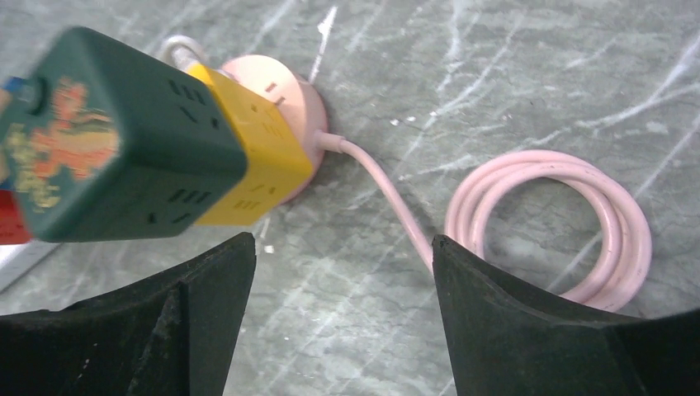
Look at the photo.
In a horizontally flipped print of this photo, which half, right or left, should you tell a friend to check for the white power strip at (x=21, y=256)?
right

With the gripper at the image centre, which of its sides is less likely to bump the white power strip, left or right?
right

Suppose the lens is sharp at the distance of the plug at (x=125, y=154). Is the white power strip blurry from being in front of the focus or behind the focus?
behind the focus

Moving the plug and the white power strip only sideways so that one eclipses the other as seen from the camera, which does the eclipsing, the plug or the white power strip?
the plug

